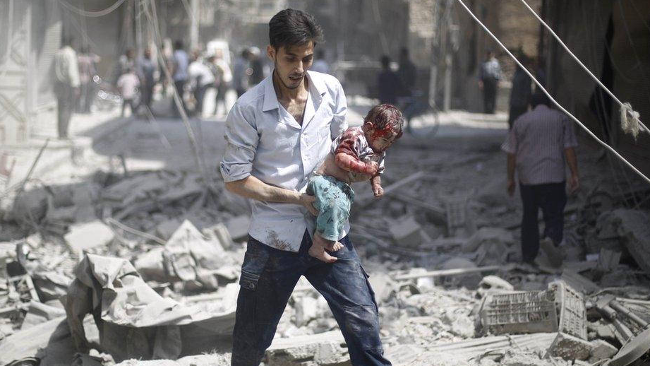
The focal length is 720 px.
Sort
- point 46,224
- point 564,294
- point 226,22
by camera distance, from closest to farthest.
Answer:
point 564,294 < point 46,224 < point 226,22

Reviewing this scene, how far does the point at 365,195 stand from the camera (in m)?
8.47

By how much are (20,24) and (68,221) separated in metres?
5.69

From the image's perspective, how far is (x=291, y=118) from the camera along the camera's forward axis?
112 inches

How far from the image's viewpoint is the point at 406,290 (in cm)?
562

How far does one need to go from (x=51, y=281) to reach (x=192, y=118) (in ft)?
39.2

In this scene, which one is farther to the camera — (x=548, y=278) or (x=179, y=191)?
(x=179, y=191)

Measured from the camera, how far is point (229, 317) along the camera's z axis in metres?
4.13

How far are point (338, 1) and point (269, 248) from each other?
3771 centimetres

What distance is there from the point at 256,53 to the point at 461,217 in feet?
31.3

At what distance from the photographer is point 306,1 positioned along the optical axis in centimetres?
4515

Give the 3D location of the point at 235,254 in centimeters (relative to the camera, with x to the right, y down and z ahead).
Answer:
(-81, 65, 652)

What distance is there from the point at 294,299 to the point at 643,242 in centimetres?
264

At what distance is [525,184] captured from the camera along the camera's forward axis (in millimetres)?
6098

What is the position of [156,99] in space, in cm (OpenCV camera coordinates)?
(-532, -264, 2277)

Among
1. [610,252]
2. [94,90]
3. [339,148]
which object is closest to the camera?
[339,148]

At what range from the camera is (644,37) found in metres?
7.55

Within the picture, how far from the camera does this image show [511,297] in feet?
14.6

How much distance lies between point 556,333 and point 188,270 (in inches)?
111

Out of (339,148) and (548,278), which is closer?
(339,148)

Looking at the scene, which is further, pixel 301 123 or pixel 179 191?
pixel 179 191

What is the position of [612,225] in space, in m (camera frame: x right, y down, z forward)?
(2.44, 0.36, 6.07)

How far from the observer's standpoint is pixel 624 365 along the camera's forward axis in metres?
3.52
